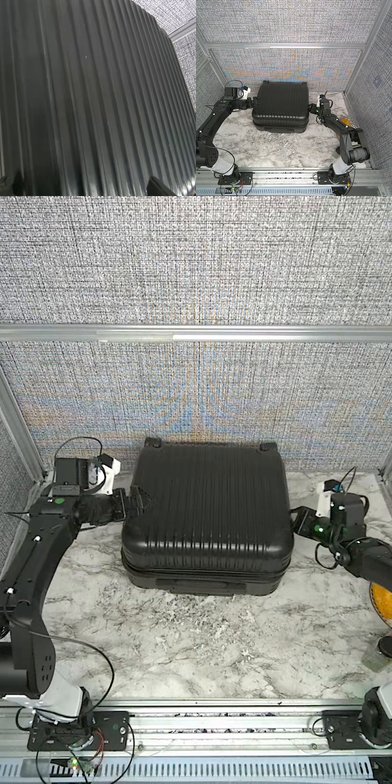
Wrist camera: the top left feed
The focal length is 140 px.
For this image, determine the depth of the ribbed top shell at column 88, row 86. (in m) roughly 0.131 m
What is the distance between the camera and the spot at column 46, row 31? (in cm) roughly 11.5 cm
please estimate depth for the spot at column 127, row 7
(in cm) roughly 23.6 cm
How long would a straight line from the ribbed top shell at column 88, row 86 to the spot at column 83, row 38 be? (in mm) roughly 50 mm
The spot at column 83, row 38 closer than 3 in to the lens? no
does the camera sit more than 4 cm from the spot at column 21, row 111 yes
